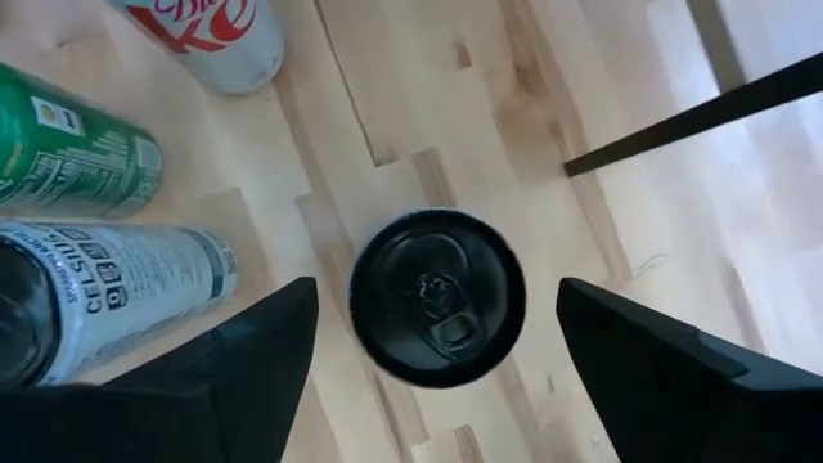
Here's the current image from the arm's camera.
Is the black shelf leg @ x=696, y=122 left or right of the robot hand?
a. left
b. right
b.
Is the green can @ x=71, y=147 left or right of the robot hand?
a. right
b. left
b.
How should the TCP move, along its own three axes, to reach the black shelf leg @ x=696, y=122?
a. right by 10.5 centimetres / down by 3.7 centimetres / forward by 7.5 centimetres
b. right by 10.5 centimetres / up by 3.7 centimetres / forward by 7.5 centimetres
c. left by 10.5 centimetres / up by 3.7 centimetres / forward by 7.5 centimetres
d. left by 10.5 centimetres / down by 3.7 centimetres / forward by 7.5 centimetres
b.
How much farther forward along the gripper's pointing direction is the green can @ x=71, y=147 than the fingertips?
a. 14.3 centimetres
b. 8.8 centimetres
b.
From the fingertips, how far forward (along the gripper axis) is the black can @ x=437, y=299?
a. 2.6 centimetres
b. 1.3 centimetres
b.
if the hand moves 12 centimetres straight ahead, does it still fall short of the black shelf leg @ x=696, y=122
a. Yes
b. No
b.
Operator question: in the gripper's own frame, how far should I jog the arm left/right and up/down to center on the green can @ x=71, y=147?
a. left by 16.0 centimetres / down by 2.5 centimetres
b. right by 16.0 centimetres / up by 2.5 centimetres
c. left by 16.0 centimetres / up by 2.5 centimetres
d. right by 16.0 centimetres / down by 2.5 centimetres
c.
